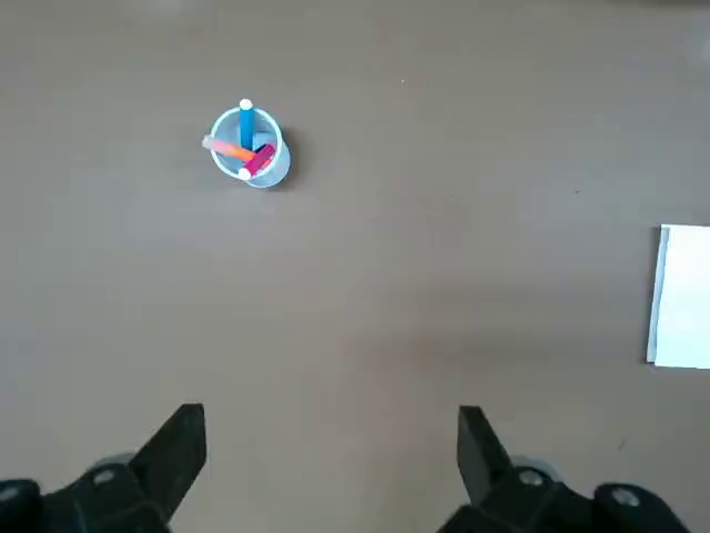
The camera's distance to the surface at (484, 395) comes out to 0.653 meters.
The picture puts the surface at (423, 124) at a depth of 0.625 meters.
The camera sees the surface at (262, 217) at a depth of 0.632 meters.
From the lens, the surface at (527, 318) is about 0.645 meters away.
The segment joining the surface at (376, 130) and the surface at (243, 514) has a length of 0.620 meters.
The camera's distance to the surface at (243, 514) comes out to 0.666 meters.
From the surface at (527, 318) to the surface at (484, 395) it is 0.135 meters.
